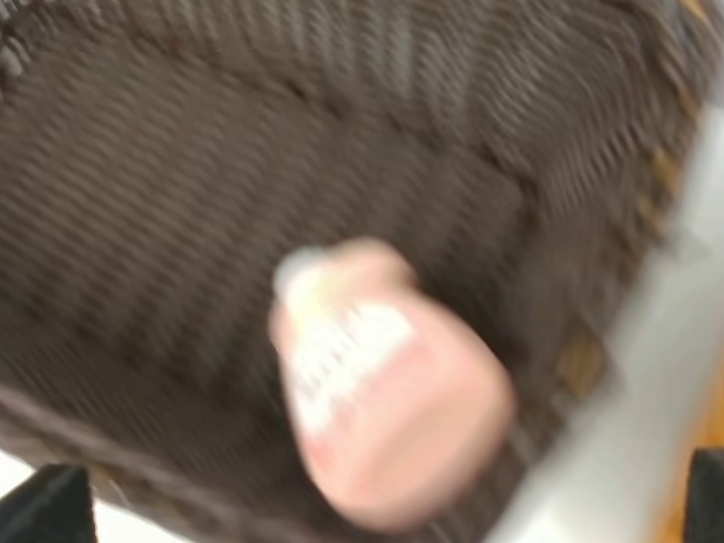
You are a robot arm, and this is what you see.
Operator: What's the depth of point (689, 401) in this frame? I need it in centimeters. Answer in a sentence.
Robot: The camera is separated from point (689, 401) by 28.8 cm.
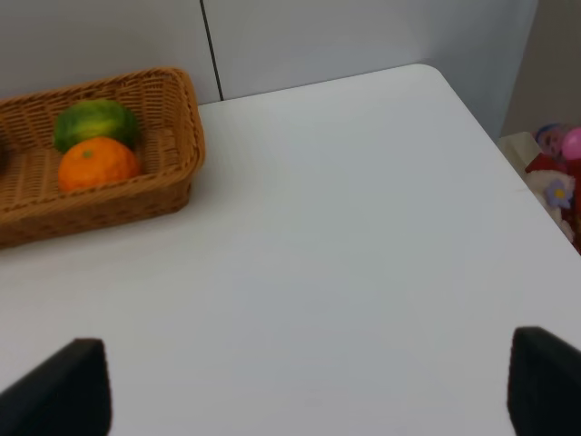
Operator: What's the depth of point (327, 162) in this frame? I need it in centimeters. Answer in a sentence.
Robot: The camera is separated from point (327, 162) by 57.5 cm.
